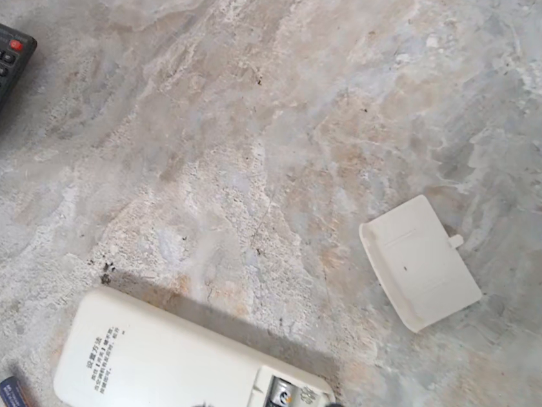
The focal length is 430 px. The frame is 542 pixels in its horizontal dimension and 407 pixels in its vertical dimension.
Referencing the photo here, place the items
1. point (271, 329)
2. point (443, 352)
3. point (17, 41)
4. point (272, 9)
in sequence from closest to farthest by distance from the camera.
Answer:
point (443, 352), point (271, 329), point (272, 9), point (17, 41)

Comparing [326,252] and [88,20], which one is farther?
[88,20]

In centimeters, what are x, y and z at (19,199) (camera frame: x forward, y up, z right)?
(26.6, 0.3, -15.7)

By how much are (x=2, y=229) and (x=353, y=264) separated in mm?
213

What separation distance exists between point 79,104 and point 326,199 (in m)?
0.168

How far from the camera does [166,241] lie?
9.28 inches

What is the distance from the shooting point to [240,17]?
0.253 metres

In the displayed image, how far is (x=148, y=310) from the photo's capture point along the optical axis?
0.215 meters

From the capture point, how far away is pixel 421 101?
8.54 inches

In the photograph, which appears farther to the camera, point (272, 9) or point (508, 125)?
point (272, 9)

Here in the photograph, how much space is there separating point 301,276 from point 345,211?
3.6 cm

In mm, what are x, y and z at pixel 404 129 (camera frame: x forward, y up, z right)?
(216, 34, 65)

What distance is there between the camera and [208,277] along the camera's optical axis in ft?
0.742

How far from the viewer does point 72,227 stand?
253 mm

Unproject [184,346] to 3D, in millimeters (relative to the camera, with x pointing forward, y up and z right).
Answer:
(205, -62, -41)

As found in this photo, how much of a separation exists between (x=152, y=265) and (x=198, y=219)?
0.034 m

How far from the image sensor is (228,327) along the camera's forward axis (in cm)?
21.9

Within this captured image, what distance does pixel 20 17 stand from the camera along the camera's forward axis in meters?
0.299

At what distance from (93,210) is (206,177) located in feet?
0.235

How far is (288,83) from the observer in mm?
237

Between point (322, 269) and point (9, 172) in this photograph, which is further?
point (9, 172)

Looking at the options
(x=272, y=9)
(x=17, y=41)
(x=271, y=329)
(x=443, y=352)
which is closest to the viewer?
(x=443, y=352)

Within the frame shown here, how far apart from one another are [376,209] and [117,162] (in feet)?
0.493
